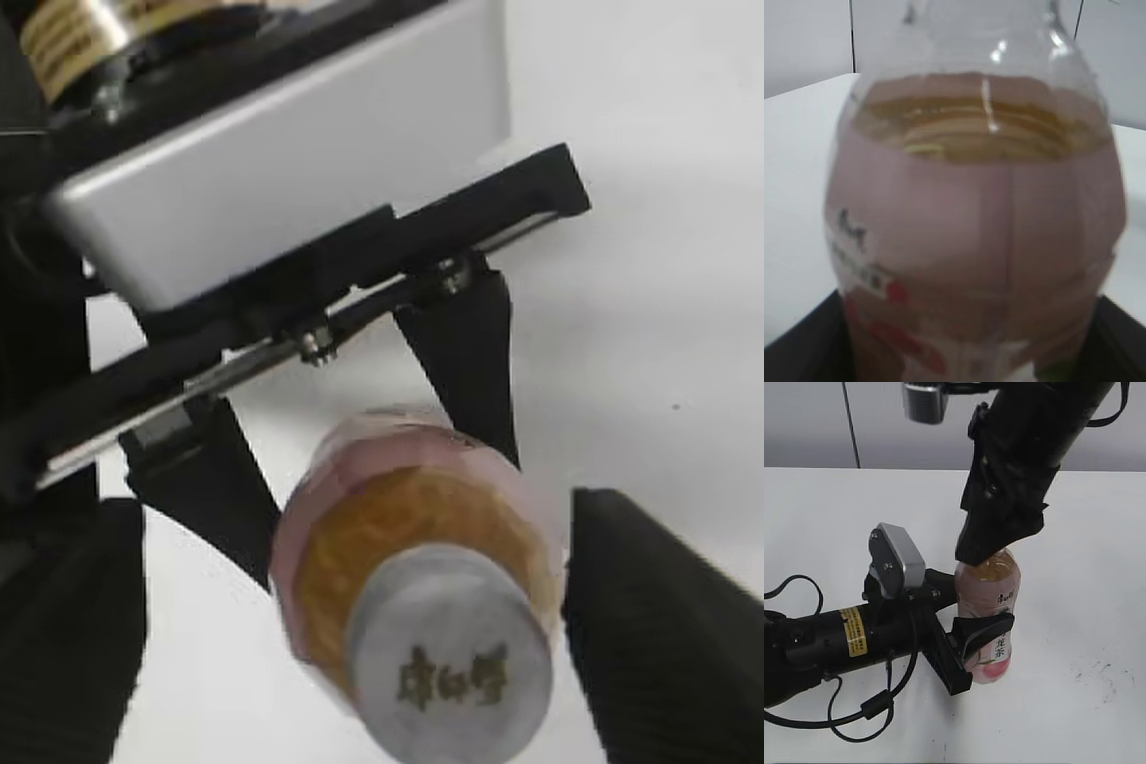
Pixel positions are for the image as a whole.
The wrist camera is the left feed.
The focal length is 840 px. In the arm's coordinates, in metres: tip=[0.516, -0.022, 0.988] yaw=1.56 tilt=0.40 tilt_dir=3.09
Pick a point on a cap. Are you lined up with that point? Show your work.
Cap: pixel (447, 678)
Going straight down, the gripper lands at: (354, 509)
Error right in the image: about 0.011 m
Error up in the image: about -0.016 m
Image right, in the arm's axes = (cos(yaw), sin(yaw)) = (cos(1.56), sin(1.56)) = (0.011, 1.000)
Image up, in the arm's axes = (-sin(yaw), cos(yaw)) = (-1.000, 0.011)
Move = error right * image right + error up * image up = 0.011 * (0.011, 1.000) + (-0.016) * (-1.000, 0.011) = (0.016, 0.011) m
New position = tip + move = (0.516, -0.022) + (0.016, 0.011) = (0.532, -0.011) m
Length of the move = sqrt(0.016^2 + 0.011^2) = 0.019 m
Lined up (within 0.02 m)? 0.019 < 0.02, so yes
